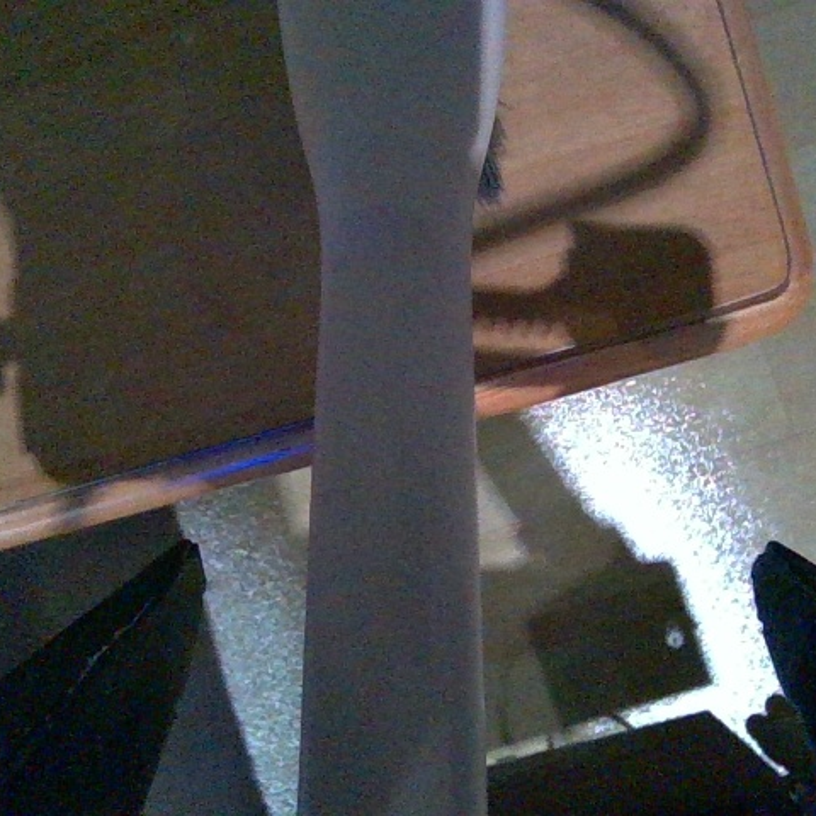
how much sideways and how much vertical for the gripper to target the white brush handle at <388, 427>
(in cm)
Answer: left by 1.2, up by 1.8
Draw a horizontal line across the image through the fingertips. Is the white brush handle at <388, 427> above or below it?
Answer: above
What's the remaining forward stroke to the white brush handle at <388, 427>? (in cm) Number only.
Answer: 1.0
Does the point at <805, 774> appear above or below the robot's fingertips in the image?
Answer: below
